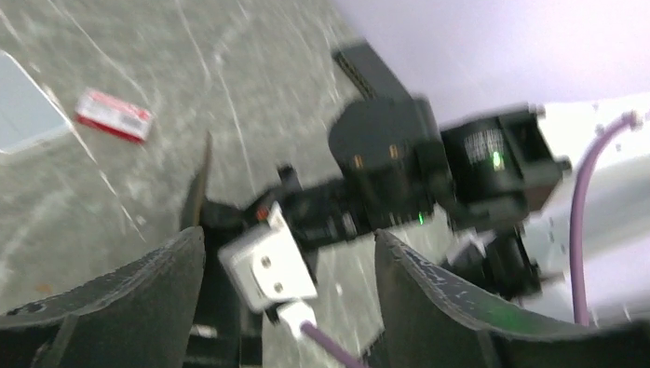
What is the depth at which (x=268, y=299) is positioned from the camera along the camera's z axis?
0.822ft

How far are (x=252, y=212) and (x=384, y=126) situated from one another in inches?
6.63

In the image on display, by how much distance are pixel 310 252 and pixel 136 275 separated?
0.245m

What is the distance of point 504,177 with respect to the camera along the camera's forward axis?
0.286 meters

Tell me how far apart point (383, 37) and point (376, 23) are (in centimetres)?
3.3

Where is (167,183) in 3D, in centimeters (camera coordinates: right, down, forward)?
(-17.3, -0.1, 43.2)

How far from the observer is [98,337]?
70mm

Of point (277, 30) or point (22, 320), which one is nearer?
point (22, 320)

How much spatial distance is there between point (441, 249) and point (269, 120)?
341 millimetres

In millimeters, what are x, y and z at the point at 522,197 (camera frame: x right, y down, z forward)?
(140, 10, 291)

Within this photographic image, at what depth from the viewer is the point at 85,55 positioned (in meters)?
0.450

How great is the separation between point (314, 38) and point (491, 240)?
1.529ft

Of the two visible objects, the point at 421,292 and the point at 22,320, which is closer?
the point at 22,320

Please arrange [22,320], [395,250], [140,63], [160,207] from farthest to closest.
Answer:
[140,63]
[160,207]
[395,250]
[22,320]

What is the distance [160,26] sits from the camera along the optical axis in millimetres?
541

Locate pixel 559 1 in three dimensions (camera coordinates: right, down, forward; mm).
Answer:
(379, -296, 669)

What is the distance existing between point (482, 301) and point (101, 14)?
1.860 feet

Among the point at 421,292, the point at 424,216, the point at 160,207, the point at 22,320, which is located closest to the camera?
the point at 22,320

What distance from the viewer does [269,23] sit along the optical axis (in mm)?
690

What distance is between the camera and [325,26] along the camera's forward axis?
0.795 metres

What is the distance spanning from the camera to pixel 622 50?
0.643 meters

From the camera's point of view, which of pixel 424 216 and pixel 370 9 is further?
pixel 370 9

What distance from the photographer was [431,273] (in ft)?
0.333
